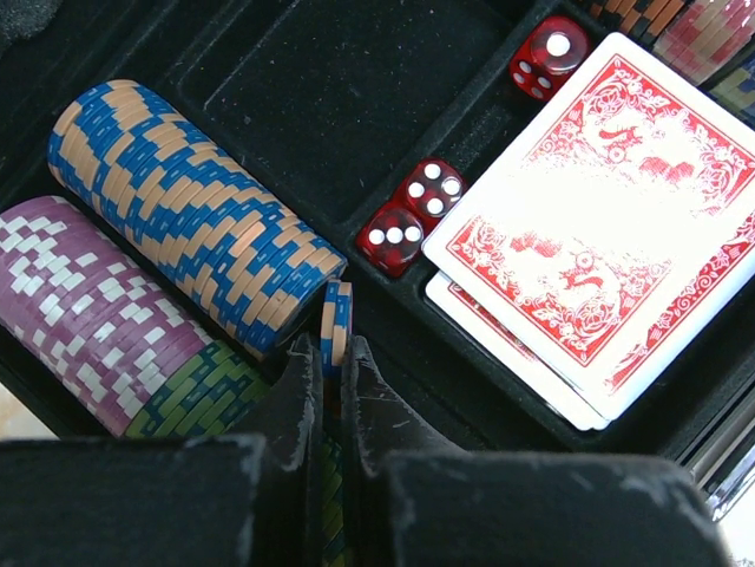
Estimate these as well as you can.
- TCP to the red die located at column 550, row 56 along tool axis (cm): 6.6
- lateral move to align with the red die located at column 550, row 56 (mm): 63 to the right
